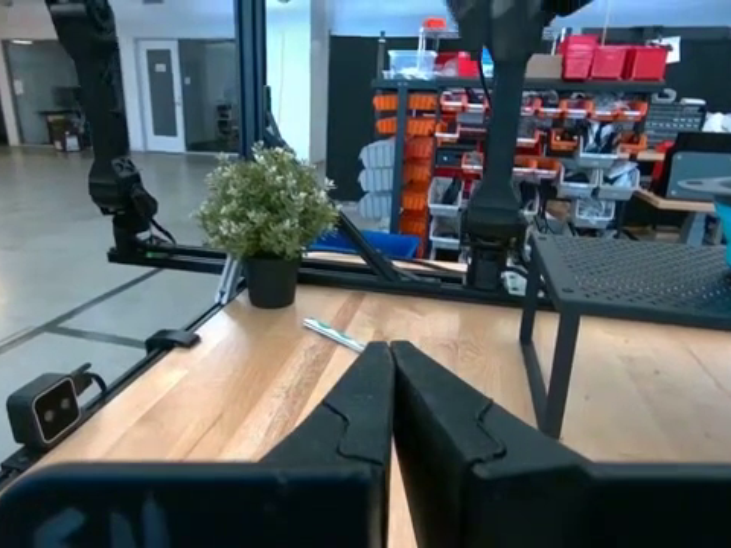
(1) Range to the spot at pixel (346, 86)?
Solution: ~13.9 ft.
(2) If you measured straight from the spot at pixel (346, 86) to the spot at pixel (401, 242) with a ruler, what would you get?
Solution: ~7.4 ft.
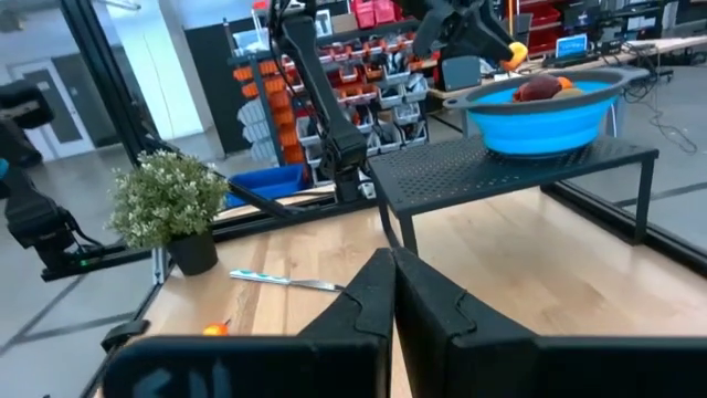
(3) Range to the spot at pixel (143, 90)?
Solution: ~14.7 ft.
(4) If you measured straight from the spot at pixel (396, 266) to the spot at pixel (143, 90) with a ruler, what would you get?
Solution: ~17.5 ft.
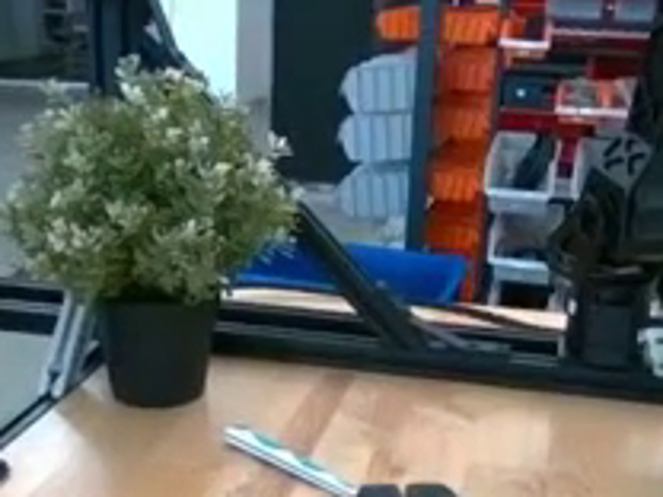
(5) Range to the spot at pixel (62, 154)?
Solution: ~2.0 ft.
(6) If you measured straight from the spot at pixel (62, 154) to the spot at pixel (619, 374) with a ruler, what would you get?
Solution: ~1.3 ft.
